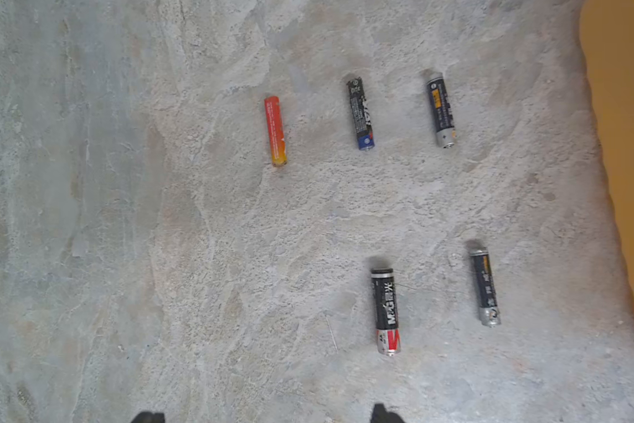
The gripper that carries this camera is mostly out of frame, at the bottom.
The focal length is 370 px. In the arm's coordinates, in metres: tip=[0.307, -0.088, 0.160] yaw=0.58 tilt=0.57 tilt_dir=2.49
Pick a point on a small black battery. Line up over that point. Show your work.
Small black battery: pixel (385, 300)
Going straight down, the gripper lands at: (320, 309)
Offset right in the image ~ 0.040 m
Offset up in the image ~ 0.008 m
Image right, in the arm's axes = (cos(yaw), sin(yaw)) = (cos(0.58), sin(0.58)) = (0.836, 0.548)
Image up, in the arm's axes = (-sin(yaw), cos(yaw)) = (-0.548, 0.836)
Move = offset right * image right + offset up * image up = 0.040 * (0.836, 0.548) + 0.008 * (-0.548, 0.836) = (0.029, 0.029) m
Target = tip + move = (0.307, -0.088) + (0.029, 0.029) = (0.336, -0.059) m
Distance to move = sqrt(0.029**2 + 0.029**2) = 0.041 m
Lined up before the move (within 0.02 m)? 0.041 >= 0.02, so no
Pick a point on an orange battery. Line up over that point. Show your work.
Orange battery: pixel (274, 125)
Going straight down, the gripper lands at: (320, 309)
Offset right in the image ~ -0.027 m
Offset up in the image ~ 0.112 m
Image right, in the arm's axes = (cos(yaw), sin(yaw)) = (cos(0.58), sin(0.58)) = (0.836, 0.548)
Image up, in the arm's axes = (-sin(yaw), cos(yaw)) = (-0.548, 0.836)
Move = offset right * image right + offset up * image up = -0.027 * (0.836, 0.548) + 0.112 * (-0.548, 0.836) = (-0.084, 0.079) m
Target = tip + move = (0.307, -0.088) + (-0.084, 0.079) = (0.223, -0.009) m
Distance to move = sqrt((-0.084)**2 + 0.079**2) = 0.115 m
Lined up before the move (within 0.02 m)? 0.115 >= 0.02, so no
